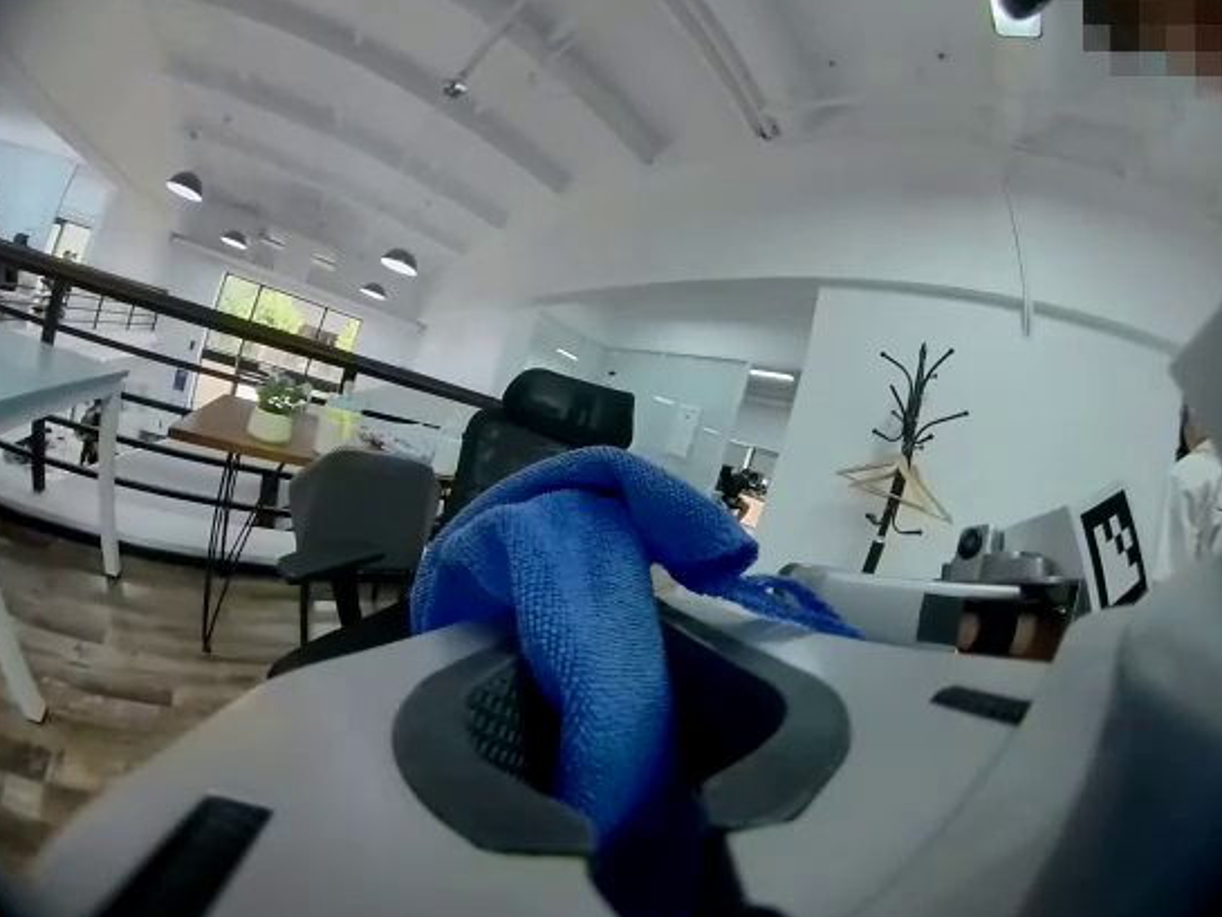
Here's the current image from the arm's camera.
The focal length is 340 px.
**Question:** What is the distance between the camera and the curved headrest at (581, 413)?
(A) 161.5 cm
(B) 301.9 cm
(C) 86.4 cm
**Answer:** C

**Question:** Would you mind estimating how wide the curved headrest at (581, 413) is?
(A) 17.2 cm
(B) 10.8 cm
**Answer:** A

